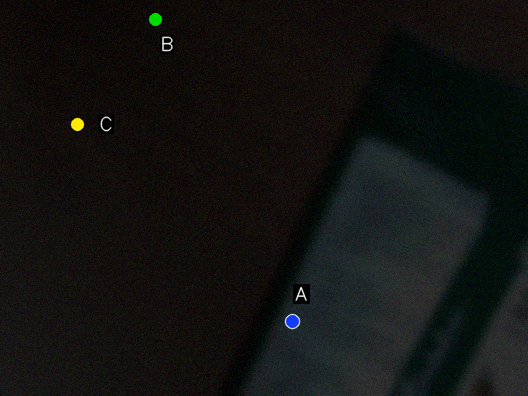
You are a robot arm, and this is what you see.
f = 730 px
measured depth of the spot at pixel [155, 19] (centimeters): 24.9
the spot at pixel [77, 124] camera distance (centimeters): 24.2
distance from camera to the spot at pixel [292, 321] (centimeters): 25.6
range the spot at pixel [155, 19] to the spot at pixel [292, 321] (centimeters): 11.3
